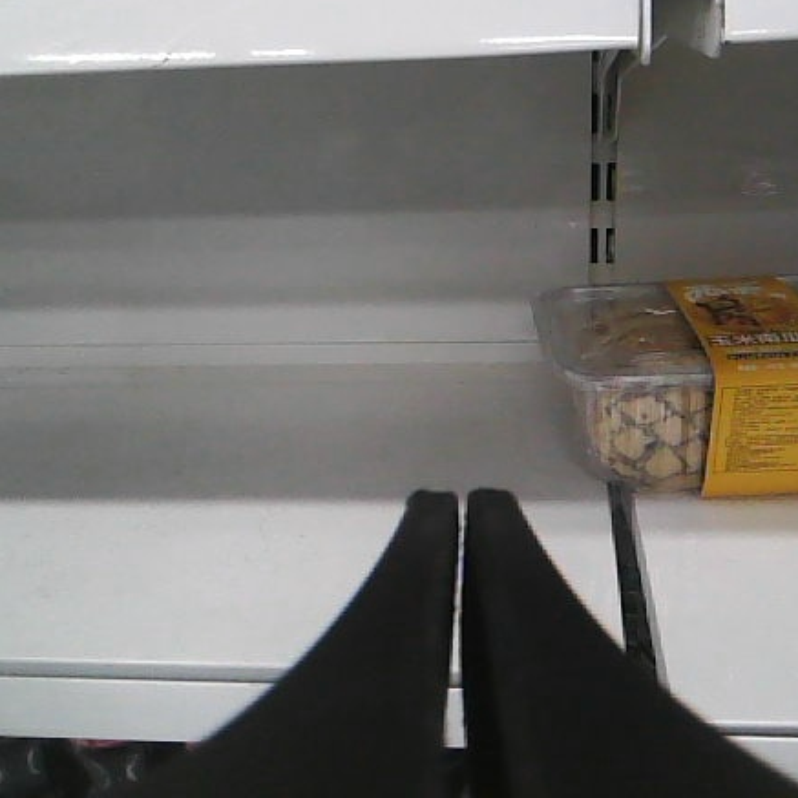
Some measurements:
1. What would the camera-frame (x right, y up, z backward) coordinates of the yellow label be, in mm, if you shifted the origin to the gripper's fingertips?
(167, 12, -355)
